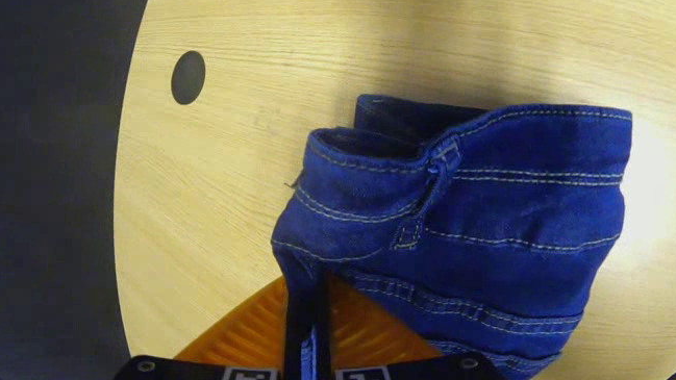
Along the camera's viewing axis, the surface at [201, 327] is 32 centimeters out.
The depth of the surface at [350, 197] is 14 centimeters.
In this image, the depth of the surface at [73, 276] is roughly 33 centimeters.
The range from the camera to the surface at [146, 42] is 32 centimeters.
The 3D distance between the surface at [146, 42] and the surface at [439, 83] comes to 35 centimeters.
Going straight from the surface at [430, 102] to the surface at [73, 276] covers 48 centimeters.
